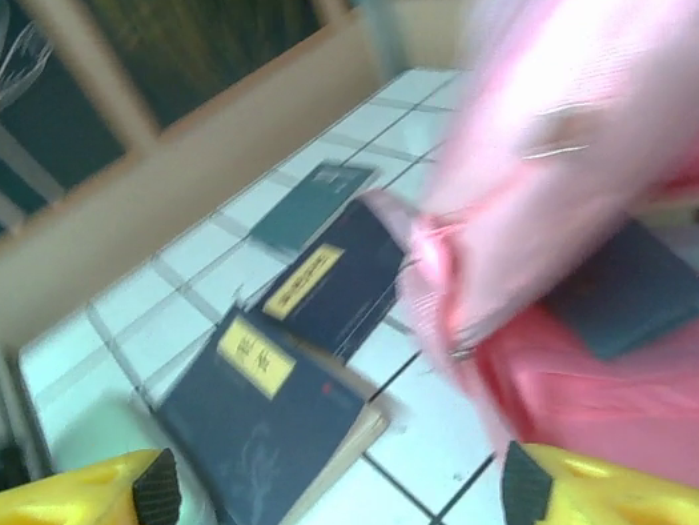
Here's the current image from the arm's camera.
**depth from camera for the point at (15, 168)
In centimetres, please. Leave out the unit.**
59

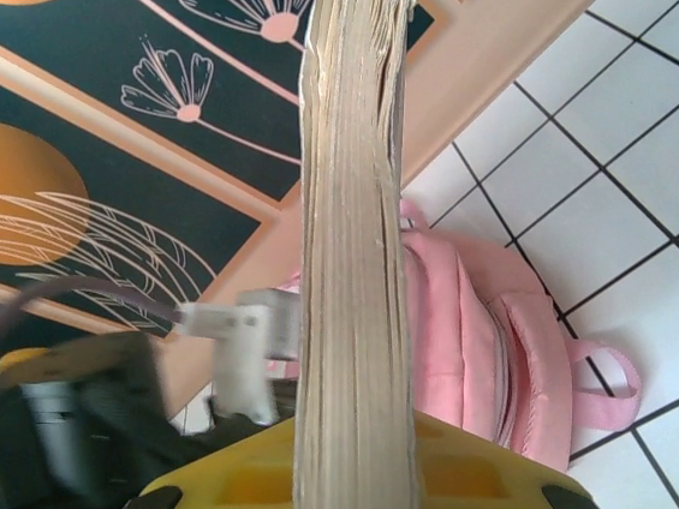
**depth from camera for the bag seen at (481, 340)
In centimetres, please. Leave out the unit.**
31

